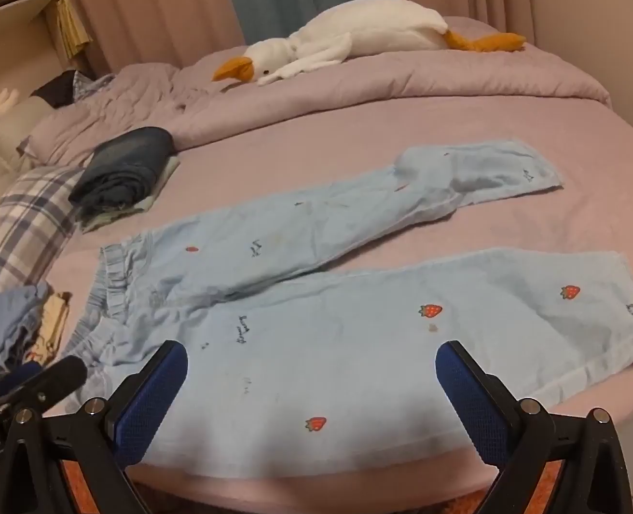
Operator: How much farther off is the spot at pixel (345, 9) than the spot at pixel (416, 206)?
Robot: 11.6 inches.
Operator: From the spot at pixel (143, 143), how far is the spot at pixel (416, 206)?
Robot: 21.7 inches.
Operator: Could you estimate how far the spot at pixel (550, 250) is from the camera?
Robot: 10.1 inches.
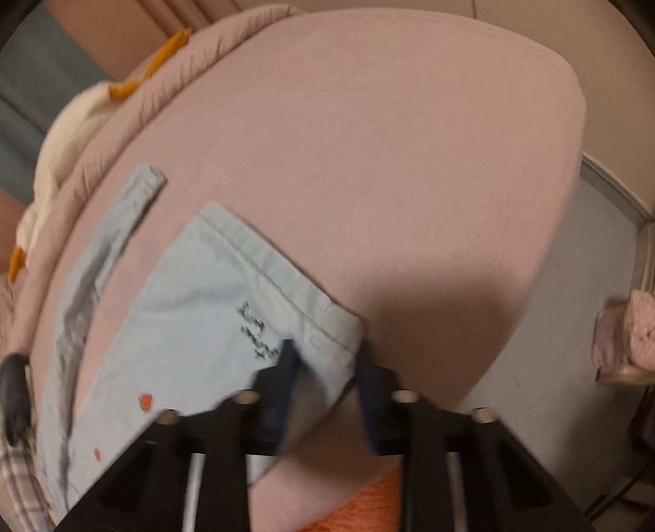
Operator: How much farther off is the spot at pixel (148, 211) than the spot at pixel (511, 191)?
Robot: 4.5 inches.
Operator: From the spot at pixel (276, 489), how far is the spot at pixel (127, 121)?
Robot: 27.4 inches.
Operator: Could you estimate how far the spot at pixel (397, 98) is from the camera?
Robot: 7.2 inches.
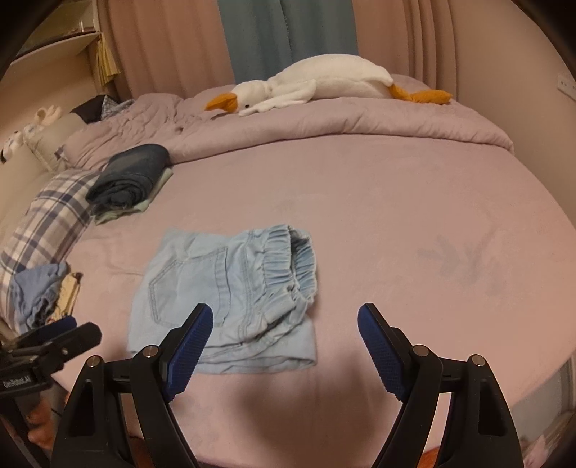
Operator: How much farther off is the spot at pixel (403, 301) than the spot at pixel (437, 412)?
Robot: 3.6 inches.
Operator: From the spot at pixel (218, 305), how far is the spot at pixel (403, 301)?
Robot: 8.5 inches.
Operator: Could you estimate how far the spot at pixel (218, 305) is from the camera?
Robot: 9.8 inches.
